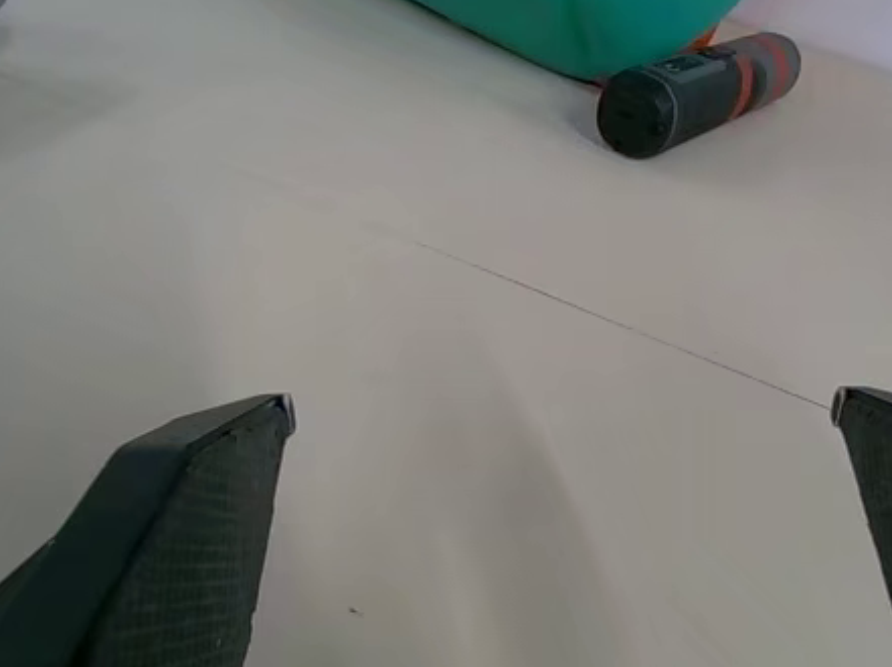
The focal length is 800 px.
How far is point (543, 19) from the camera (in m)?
0.376
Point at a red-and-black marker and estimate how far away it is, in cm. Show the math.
Position in the image: (666, 104)
Opposite edges: (687, 54), (711, 127)
Size in pixels = √((711 - 687)² + (127 - 54)²) = 77 px
True size ≈ 3.6 cm
Distance from the camera = focal length × true size / size in pixels = 800 × 3.6 / 77 = 37.4 cm
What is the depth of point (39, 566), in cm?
6.1
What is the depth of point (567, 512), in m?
0.186
